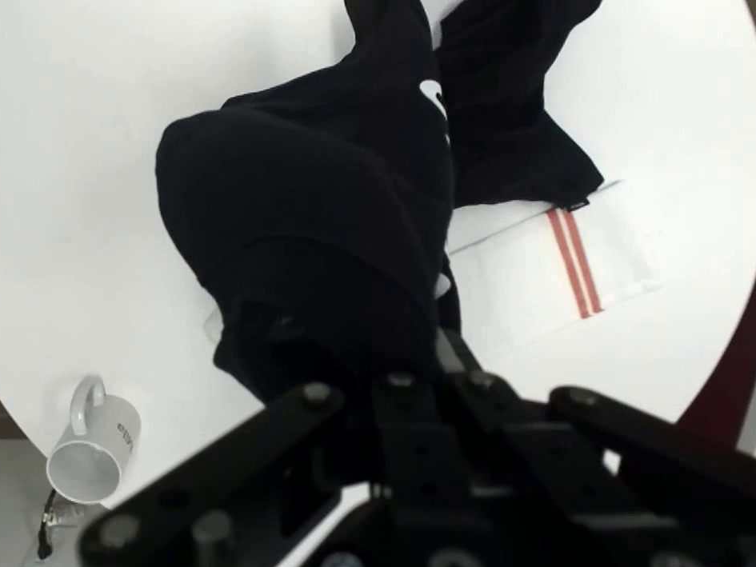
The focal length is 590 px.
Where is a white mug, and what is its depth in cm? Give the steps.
Location: (94, 449)
Edges: (65, 430), (130, 456)
Apparent size = √((130 - 65)² + (456 - 430)²) = 70 px
Actual size ≈ 7.8 cm
Distance = focal length · actual size / apparent size = 590 · 7.8 / 70 = 65.7 cm
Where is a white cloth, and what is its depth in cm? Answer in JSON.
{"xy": [563, 265], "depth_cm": 64.9}
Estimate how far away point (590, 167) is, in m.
0.610
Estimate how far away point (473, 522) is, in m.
0.080
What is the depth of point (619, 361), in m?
0.690
